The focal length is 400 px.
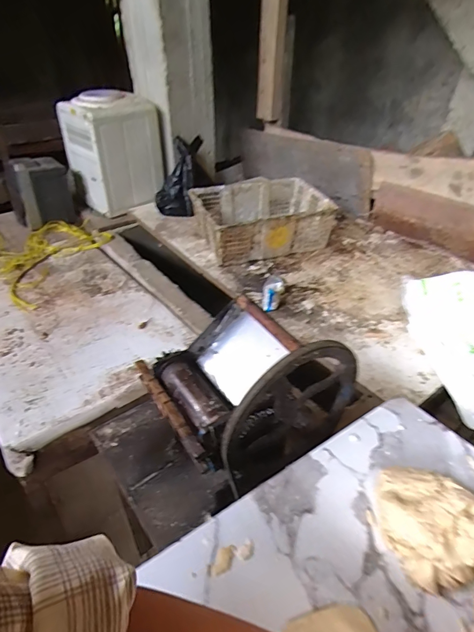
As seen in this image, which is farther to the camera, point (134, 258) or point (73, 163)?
point (73, 163)

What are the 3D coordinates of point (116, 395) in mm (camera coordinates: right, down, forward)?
(-297, 194, 983)

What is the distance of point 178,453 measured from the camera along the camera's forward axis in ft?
2.69

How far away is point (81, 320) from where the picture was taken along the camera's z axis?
1214 millimetres

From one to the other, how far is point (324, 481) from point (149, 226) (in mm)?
1371

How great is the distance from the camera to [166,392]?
2.171ft

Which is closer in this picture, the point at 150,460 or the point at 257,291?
the point at 150,460

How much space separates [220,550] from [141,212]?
154.9 centimetres

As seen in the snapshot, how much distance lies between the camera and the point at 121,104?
1645 millimetres

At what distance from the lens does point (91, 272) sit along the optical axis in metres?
1.43

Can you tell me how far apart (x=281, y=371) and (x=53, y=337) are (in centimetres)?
84.3

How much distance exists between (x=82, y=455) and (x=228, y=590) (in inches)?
26.64

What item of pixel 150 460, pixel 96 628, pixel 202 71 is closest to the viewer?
pixel 96 628

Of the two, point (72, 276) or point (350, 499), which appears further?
point (72, 276)

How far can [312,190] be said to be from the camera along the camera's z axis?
5.274 ft

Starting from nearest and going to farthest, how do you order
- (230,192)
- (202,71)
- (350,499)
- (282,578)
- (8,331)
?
(282,578) → (350,499) → (8,331) → (230,192) → (202,71)

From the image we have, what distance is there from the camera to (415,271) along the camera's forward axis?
1.39m

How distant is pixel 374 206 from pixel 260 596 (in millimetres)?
1565

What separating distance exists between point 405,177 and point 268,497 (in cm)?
142.2

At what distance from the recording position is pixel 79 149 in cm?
168.6

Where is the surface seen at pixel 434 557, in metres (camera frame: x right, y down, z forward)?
(0.203, 0.249, 0.413)

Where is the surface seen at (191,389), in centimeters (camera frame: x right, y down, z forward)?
(-7.5, 12.0, 65.7)

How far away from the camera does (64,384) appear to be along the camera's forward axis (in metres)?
1.00
